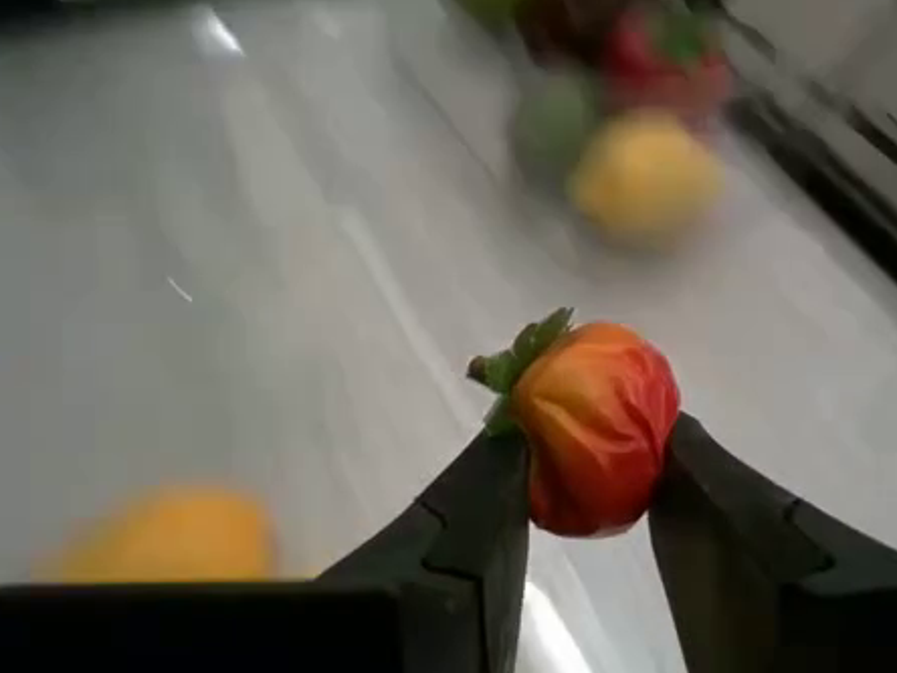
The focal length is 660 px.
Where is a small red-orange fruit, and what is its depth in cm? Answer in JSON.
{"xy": [596, 427], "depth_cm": 9.1}
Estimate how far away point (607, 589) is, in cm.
22.4
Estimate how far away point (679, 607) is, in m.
0.087
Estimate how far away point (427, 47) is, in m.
0.381
